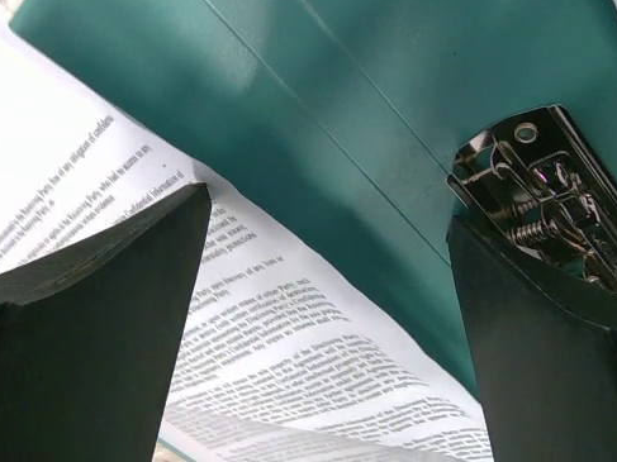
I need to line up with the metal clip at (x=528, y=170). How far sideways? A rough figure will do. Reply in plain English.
The side offset from the fingertips to the metal clip at (x=528, y=170) works out to 2 in right.
